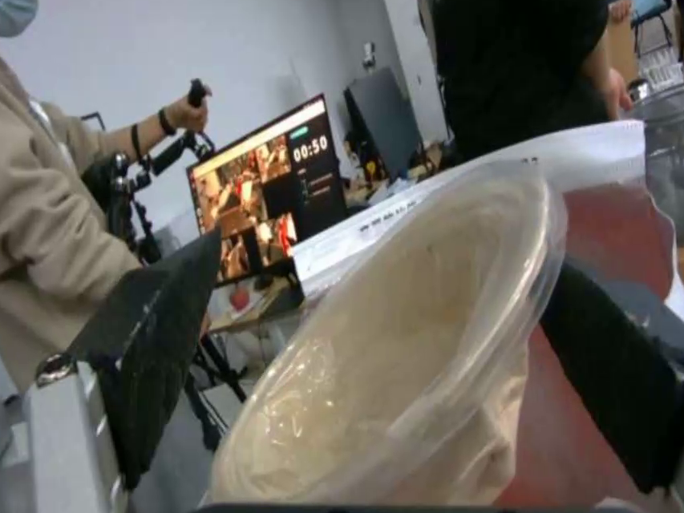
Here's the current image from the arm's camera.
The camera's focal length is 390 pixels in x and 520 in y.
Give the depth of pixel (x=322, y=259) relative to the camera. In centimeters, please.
About 35 centimeters.

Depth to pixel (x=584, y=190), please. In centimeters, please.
Around 26 centimeters.

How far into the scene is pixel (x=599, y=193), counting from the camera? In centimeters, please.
Pixel (x=599, y=193) sits about 25 centimeters away.

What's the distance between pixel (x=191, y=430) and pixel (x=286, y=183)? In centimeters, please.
Approximately 61 centimeters.

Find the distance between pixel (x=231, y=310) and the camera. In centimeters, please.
Estimated at 154 centimeters.

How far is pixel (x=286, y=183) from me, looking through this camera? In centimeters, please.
Roughly 126 centimeters.

